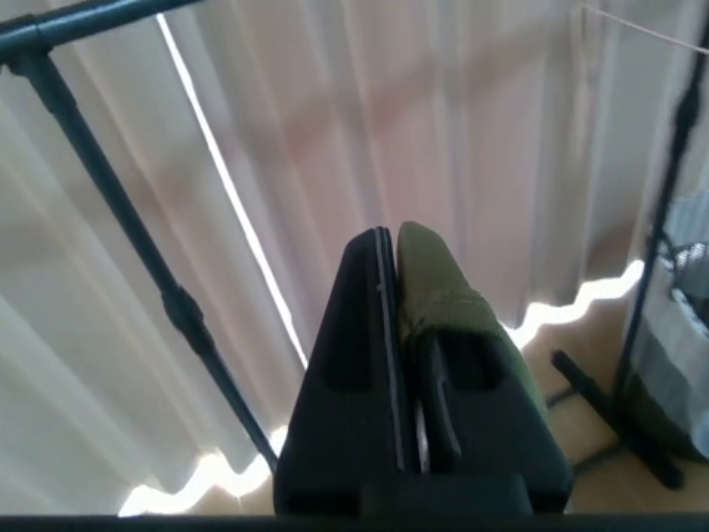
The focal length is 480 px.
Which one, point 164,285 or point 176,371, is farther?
point 176,371

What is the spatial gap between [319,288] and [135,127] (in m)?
0.445

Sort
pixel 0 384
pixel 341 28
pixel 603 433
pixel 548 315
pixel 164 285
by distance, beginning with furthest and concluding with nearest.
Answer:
pixel 548 315
pixel 603 433
pixel 0 384
pixel 341 28
pixel 164 285

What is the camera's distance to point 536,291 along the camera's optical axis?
122.6cm

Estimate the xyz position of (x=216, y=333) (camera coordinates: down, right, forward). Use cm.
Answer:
(13.0, -26.9, 93.4)

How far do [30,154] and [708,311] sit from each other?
1.386 meters

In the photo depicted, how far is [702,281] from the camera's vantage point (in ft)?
3.589

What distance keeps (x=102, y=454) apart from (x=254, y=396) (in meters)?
0.348

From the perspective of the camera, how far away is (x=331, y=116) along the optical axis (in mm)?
727

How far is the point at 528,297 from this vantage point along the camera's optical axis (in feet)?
4.020

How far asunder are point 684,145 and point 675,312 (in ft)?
0.997

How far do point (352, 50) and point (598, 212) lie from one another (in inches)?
29.84

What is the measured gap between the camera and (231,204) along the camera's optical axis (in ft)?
2.439

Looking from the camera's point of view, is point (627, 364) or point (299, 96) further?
point (627, 364)

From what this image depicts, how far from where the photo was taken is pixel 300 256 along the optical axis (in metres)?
0.879

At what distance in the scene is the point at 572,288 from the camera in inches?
50.21

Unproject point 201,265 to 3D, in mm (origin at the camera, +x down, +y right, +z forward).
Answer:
(-2, -264, 828)

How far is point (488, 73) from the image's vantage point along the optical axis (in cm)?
81.1

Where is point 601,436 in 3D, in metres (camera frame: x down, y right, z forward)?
(0.390, 0.564, 1.087)

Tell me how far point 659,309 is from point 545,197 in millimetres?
323

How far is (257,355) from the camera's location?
99.1 centimetres

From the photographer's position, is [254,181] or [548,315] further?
[548,315]

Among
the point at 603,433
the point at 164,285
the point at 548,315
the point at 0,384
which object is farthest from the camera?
the point at 548,315
